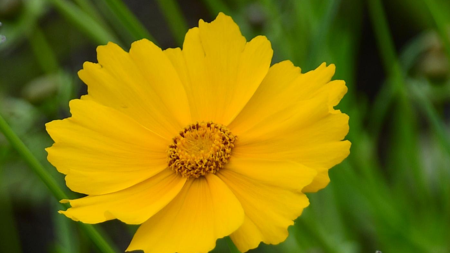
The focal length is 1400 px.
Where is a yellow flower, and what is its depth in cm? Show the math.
Location: (198, 140)
Edges: (48, 155), (346, 126)
Size in pixels = √((346 − 48)² + (155 − 126)²) = 299 px
Actual size ≈ 5.2 cm
Depth = focal length × actual size ÷ size in pixels = 1400 × 5.2 ÷ 299 = 24.3 cm
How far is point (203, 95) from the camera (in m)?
0.248
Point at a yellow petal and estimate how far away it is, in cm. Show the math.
Location: (128, 200)
Edges: (67, 217), (186, 183)
Size in pixels = √((186 − 67)² + (217 − 183)²) = 124 px
Actual size ≈ 2.2 cm
Depth = focal length × actual size ÷ size in pixels = 1400 × 2.2 ÷ 124 = 24.8 cm
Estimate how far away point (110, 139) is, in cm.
25.3
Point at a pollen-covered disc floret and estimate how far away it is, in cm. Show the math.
Location: (201, 150)
Edges: (168, 164), (233, 136)
Size in pixels = √((233 − 168)² + (164 − 136)²) = 71 px
Actual size ≈ 1.3 cm
Depth = focal length × actual size ÷ size in pixels = 1400 × 1.3 ÷ 71 = 25.6 cm
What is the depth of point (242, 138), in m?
0.248
